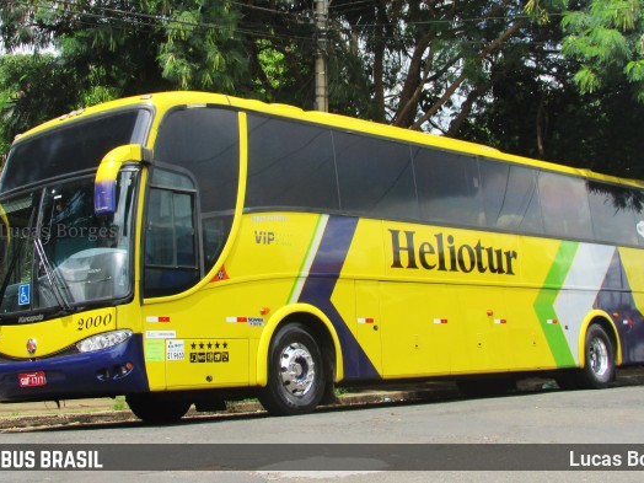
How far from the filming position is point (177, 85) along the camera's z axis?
1414cm

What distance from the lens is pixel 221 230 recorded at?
1052 cm

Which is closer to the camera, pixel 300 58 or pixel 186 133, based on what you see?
pixel 186 133

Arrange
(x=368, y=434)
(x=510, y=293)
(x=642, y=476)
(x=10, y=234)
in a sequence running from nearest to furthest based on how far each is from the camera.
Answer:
(x=642, y=476), (x=368, y=434), (x=10, y=234), (x=510, y=293)

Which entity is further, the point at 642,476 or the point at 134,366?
the point at 134,366

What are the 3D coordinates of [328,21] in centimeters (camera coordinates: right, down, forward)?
(12, -389, 1655)

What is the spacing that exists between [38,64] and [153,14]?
2681mm

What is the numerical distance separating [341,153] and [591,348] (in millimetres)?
7452

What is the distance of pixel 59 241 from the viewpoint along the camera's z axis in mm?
10081

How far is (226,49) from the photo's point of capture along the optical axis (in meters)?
14.6

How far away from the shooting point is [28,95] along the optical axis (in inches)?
641

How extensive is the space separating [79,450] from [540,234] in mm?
10305

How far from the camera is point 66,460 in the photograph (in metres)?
7.51

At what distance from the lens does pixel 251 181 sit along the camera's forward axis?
11.0m

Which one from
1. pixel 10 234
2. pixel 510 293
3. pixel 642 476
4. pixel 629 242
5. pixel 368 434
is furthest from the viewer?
pixel 629 242

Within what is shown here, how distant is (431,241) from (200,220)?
178 inches

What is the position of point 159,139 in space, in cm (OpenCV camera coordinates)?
(-178, -111, 1017)

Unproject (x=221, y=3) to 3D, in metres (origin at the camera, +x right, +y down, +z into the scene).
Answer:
(-1.56, -3.70, 14.50)

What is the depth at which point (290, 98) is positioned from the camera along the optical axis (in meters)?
17.6

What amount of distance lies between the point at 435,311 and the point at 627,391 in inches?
159

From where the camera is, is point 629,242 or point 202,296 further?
point 629,242

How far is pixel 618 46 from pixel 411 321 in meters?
6.00

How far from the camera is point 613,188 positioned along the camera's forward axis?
18436mm
